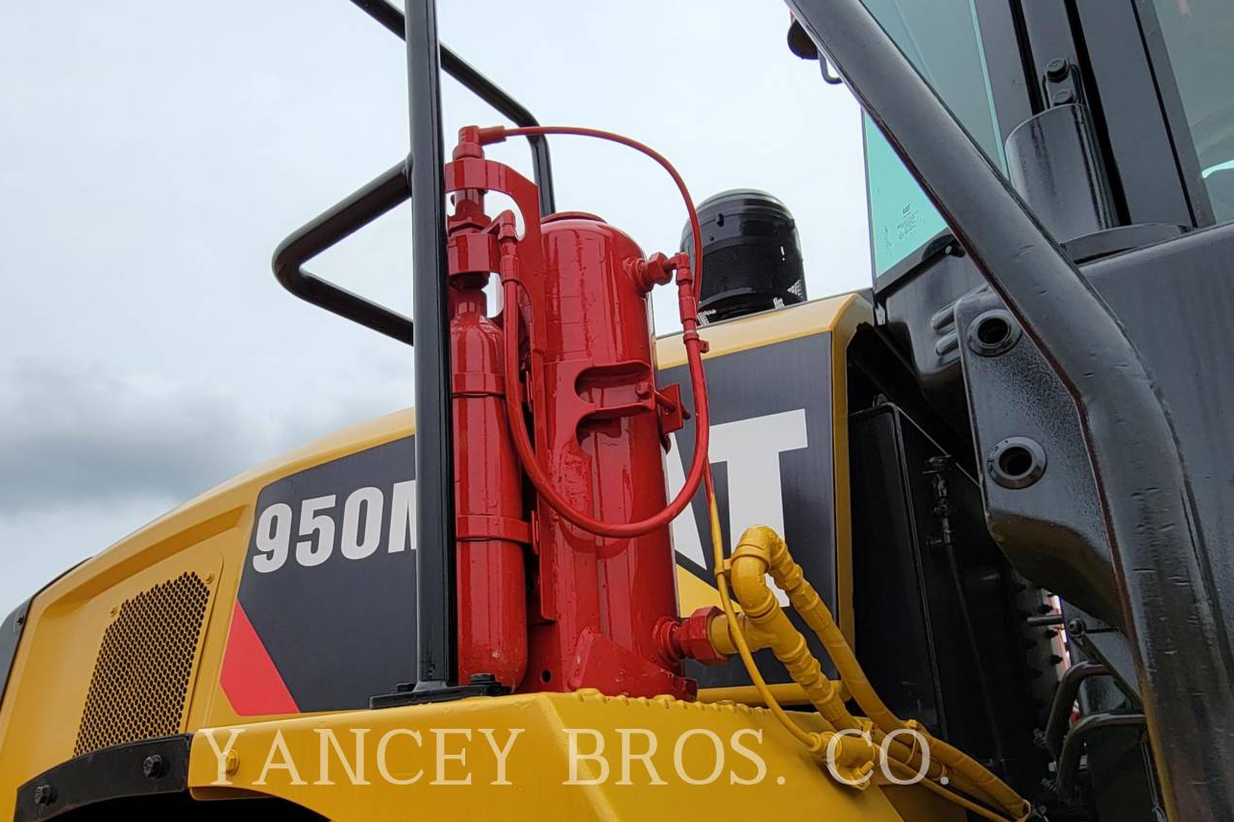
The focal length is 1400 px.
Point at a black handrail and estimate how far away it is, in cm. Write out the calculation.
Location: (331, 237)
Opposite edges: (332, 311), (391, 166)
Size in the image = sqrt((391 - 332)^2 + (311 - 166)^2) = 157 px
Actual size ≈ 20.7 cm
Depth = focal length * actual size / size in the image = 1400 * 20.7 / 157 = 184.6 cm
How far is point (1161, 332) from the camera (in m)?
1.09
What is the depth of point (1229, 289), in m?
1.09
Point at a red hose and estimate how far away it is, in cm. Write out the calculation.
Location: (689, 345)
Opposite edges: (592, 129), (623, 536)
Size in the image = sqrt((623 - 592)^2 + (536 - 129)^2) = 408 px
Actual size ≈ 45.2 cm
Depth = focal length * actual size / size in the image = 1400 * 45.2 / 408 = 155.1 cm
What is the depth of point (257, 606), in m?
2.17
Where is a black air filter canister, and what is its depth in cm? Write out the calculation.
Location: (747, 254)
Opposite edges: (743, 190), (750, 311)
Size in the image = sqrt((750 - 743)^2 + (311 - 190)^2) = 121 px
Actual size ≈ 20.9 cm
Depth = focal length * actual size / size in the image = 1400 * 20.9 / 121 = 241.8 cm
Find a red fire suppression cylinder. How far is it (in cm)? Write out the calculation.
Location: (482, 479)
Opposite edges: (466, 201), (499, 682)
Size in the image = sqrt((499 - 466)^2 + (682 - 201)^2) = 482 px
Actual size ≈ 53.7 cm
Depth = focal length * actual size / size in the image = 1400 * 53.7 / 482 = 156.0 cm
